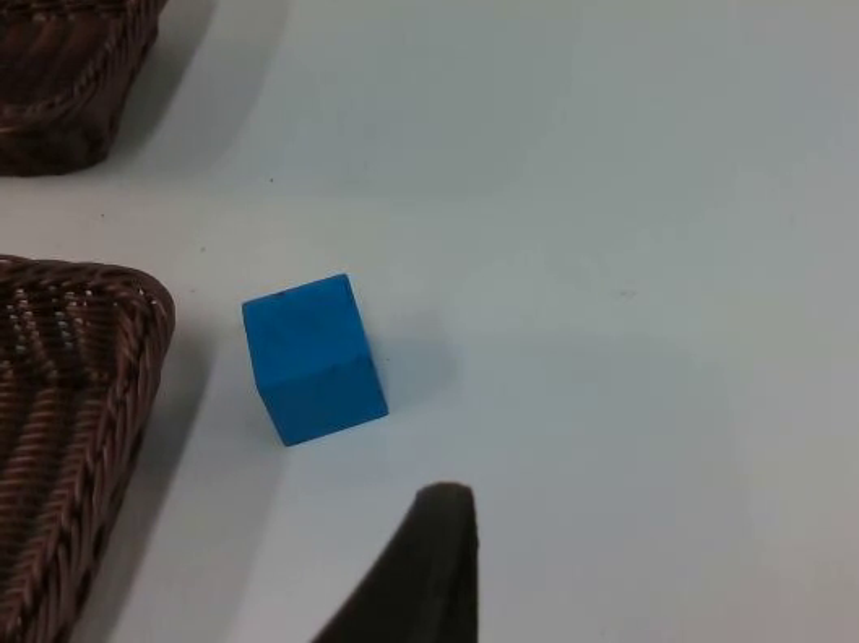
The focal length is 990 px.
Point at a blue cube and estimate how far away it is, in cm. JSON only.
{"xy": [319, 387], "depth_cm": 42.1}
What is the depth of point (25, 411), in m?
0.45
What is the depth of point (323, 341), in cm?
42.3
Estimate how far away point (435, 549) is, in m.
0.10
